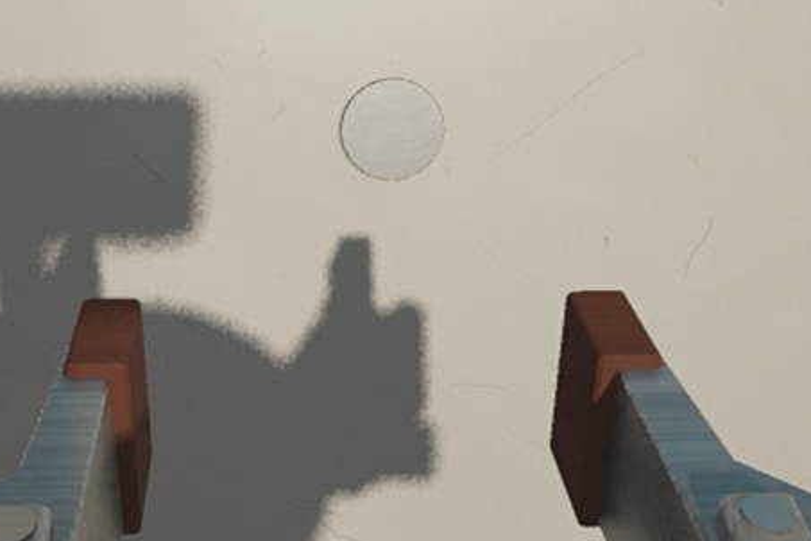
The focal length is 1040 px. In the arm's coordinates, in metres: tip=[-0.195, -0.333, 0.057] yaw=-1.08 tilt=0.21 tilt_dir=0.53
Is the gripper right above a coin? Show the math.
Coin: at (392, 129)
Spot straight below the gripper: (318, 178)
Error right in the picture ≈ 0.016 m
Error up in the picture ≈ 0.012 m
Picture right, in the arm's axes = (cos(yaw), sin(yaw)) = (cos(-1.08), sin(-1.08)) = (0.471, -0.882)
Picture up, in the arm's axes = (-sin(yaw), cos(yaw)) = (0.882, 0.471)
Move = error right · picture right + error up · picture up = 0.016 · (0.471, -0.882) + 0.012 · (0.882, 0.471) = (0.018, -0.008) m
Goal = tip + move = (-0.195, -0.333) + (0.018, -0.008) = (-0.177, -0.341) m
Distance to move = √(0.018² + (-0.008)²) = 0.01970 m
Lined up (within 0.02 m)? 0.01970 < 0.02, so yes
